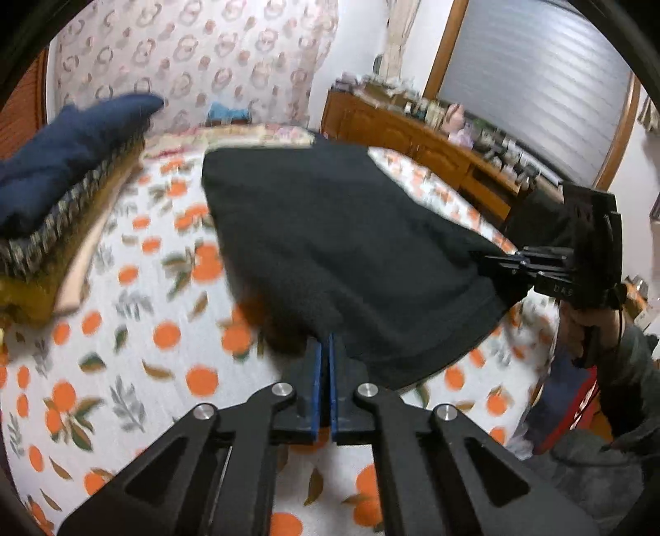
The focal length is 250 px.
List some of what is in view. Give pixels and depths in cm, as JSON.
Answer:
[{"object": "wooden sideboard", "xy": [433, 144], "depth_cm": 125.0}, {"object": "orange-print bedspread", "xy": [144, 322], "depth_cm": 15.3}, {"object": "black fleece garment", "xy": [338, 248], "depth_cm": 22.1}]

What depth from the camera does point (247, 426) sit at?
0.06m

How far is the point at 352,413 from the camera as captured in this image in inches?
2.77

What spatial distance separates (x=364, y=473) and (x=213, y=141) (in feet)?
4.34

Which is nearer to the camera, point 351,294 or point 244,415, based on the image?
point 244,415

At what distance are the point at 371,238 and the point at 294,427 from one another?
0.20m

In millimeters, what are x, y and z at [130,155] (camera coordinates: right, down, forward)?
(-243, -147, 217)

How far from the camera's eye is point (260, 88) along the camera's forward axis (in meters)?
1.57

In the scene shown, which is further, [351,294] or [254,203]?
[254,203]

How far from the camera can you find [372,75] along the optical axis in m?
1.43

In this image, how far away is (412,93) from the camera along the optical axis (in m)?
1.48

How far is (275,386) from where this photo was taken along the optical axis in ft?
0.26

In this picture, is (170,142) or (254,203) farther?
(170,142)

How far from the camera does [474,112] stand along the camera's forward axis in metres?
1.32

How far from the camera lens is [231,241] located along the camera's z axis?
0.678ft

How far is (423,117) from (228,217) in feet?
6.16

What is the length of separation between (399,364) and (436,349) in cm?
3.9

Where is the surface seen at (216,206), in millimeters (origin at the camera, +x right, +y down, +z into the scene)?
(-118, -72, 246)
